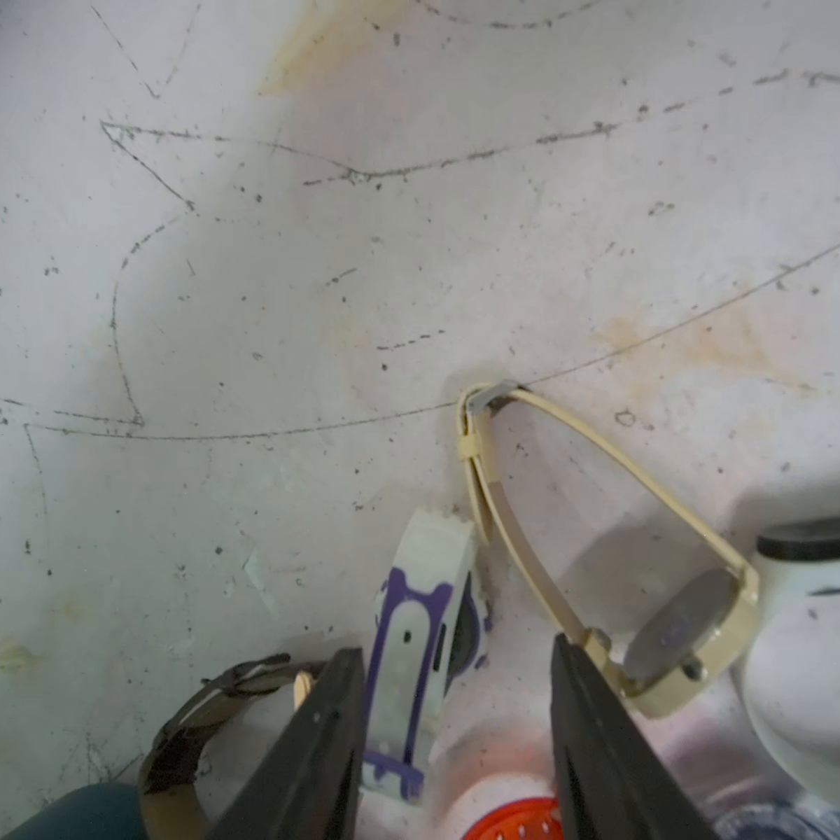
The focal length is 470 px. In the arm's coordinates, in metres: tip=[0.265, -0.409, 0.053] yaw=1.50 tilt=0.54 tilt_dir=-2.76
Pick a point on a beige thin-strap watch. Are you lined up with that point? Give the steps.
Beige thin-strap watch: pixel (689, 641)
Where the gripper would land: (491, 608)
Gap right in the image ≈ 0.045 m
Gap up in the image ≈ 0.006 m (measured parallel to the ground, though from here the point appears below the landing spot)
Image right, in the arm's axes = (cos(yaw), sin(yaw)) = (cos(1.50), sin(1.50)) = (0.071, 0.997)
Image up, in the arm's axes = (-sin(yaw), cos(yaw)) = (-0.997, 0.071)
Move = gap right × image right + gap up × image up = 0.045 × (0.071, 0.997) + 0.006 × (-0.997, 0.071) = (-0.003, 0.045) m
Goal = tip + move = (0.265, -0.409) + (-0.003, 0.045) = (0.262, -0.364) m
Distance to move = √((-0.003)² + 0.045²) = 0.045 m
Lined up (within 0.02 m)? 0.045 ≥ 0.02, so no
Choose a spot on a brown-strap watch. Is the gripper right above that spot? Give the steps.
Brown-strap watch: pixel (204, 712)
Where the gripper would land: (491, 608)
Gap right in the image ≈ -0.086 m
Gap up in the image ≈ -0.034 m
Image right, in the arm's axes = (cos(yaw), sin(yaw)) = (cos(1.50), sin(1.50)) = (0.071, 0.997)
Image up, in the arm's axes = (-sin(yaw), cos(yaw)) = (-0.997, 0.071)
Move = gap right × image right + gap up × image up = -0.086 × (0.071, 0.997) + (-0.034) × (-0.997, 0.071) = (0.028, -0.088) m
Goal = tip + move = (0.265, -0.409) + (0.028, -0.088) = (0.293, -0.497) m
Distance to move = √(0.028² + (-0.088)²) = 0.092 m
Lined up (within 0.02 m)? 0.092 ≥ 0.02, so no
